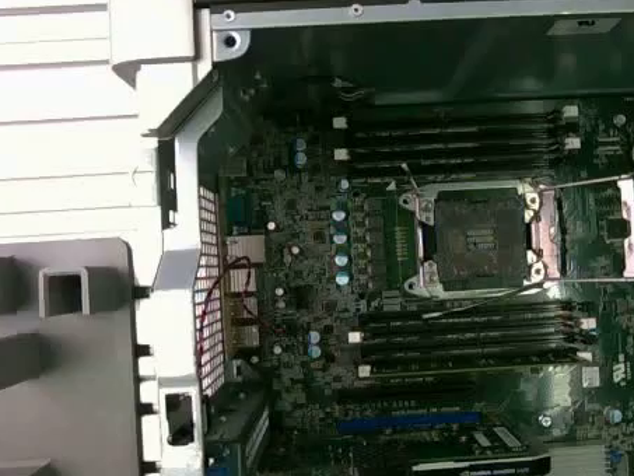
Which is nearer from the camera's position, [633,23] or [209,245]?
[633,23]

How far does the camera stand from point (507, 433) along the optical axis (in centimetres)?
31.3

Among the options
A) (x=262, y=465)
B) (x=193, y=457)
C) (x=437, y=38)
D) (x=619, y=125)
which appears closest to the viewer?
(x=193, y=457)

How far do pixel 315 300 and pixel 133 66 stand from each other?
0.617ft

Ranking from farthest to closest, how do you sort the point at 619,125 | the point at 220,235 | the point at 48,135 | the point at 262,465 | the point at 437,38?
1. the point at 48,135
2. the point at 619,125
3. the point at 220,235
4. the point at 262,465
5. the point at 437,38

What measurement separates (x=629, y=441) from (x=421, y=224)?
0.20 meters

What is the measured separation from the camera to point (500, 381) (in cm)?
35.3

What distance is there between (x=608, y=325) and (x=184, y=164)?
0.945ft

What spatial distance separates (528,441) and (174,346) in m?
0.21

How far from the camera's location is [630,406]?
349mm

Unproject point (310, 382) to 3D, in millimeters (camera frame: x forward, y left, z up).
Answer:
(359, 4, -94)

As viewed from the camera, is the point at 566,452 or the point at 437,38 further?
the point at 566,452

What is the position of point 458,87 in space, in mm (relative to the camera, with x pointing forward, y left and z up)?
(336, -86, 92)

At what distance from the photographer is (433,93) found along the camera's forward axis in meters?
0.35

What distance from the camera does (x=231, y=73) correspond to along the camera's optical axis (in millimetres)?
246

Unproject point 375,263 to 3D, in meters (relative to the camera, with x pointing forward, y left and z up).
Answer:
(0.356, -0.038, -0.017)

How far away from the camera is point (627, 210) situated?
0.30 meters

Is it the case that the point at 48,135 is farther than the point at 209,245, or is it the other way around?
the point at 48,135

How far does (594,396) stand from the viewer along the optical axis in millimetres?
351

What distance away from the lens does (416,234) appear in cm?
35.8

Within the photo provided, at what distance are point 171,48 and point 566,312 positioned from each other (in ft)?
0.93

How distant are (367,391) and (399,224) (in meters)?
0.11

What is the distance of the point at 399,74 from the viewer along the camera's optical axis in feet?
1.00
